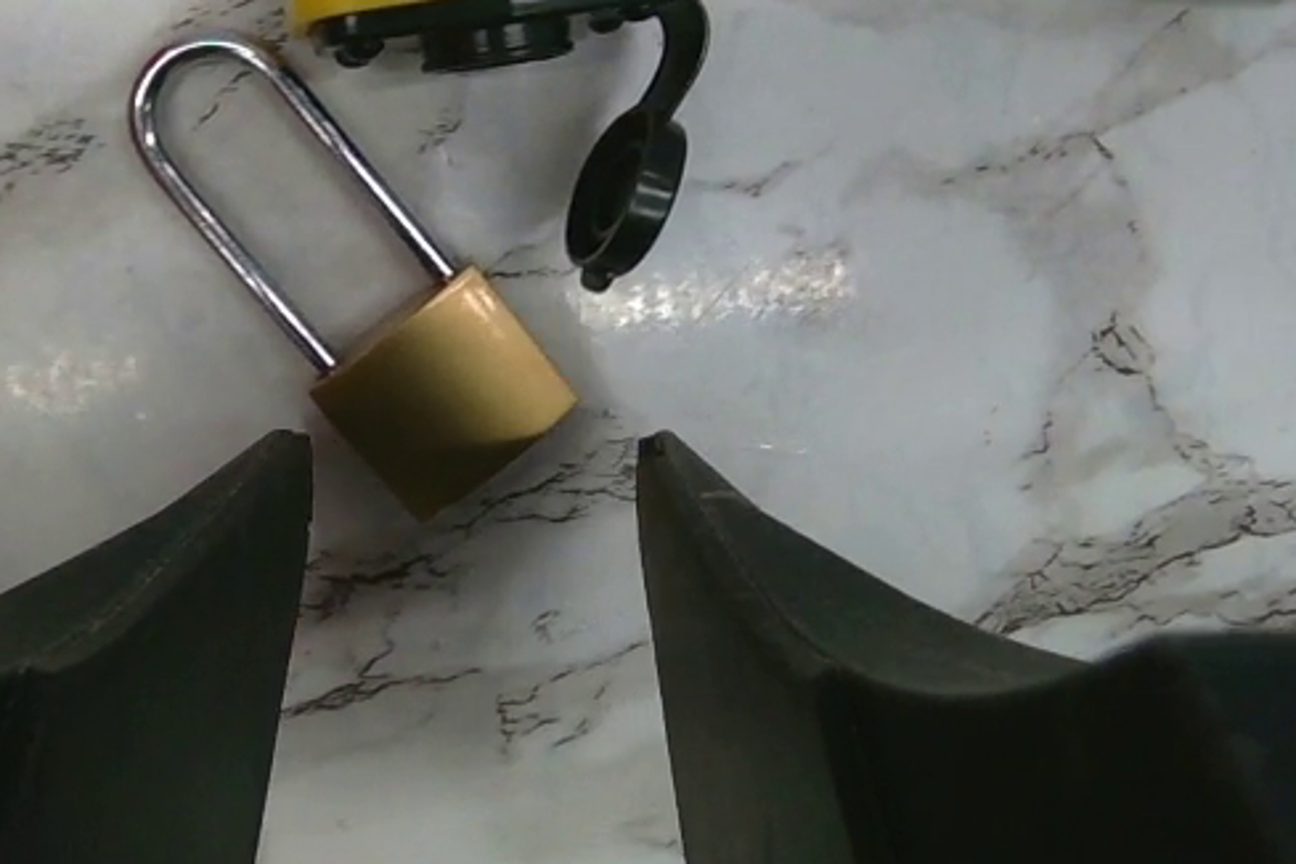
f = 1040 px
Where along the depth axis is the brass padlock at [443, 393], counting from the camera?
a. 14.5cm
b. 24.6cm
a
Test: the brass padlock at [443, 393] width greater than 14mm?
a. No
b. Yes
b
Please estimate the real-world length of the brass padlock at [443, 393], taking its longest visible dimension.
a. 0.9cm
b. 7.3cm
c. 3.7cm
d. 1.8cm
b
